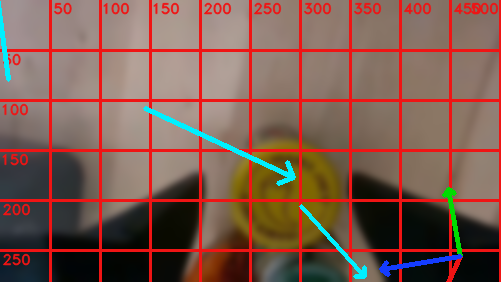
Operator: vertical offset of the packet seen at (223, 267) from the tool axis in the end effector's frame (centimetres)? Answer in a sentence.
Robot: In the end effector frame, the vertical misalignment between the approach axis and the packet seen at (223, 267) is 7.6 cm down.
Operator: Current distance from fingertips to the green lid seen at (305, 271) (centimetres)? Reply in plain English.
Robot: Straight-line range from the fingertips to the green lid seen at (305, 271): 3.9 cm.
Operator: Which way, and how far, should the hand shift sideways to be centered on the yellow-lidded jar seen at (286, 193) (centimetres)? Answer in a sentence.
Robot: Laterally, the yellow-lidded jar seen at (286, 193) lies away from the gripper tips by 0.4 cm right.
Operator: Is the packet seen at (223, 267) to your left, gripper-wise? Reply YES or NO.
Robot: YES
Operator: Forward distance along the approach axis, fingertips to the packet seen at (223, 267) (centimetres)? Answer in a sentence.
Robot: Projected onto the approach axis, the distance from the fingertips to the packet seen at (223, 267) comes to 3.0 cm.
